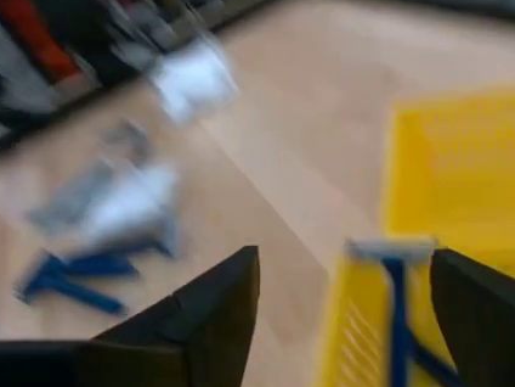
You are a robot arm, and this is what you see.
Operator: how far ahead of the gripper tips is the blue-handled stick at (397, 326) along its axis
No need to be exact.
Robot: 48 millimetres
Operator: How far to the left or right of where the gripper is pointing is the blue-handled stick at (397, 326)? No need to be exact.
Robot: right: 31 millimetres
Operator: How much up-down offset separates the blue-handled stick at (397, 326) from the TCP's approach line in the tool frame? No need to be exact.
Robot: down: 62 millimetres
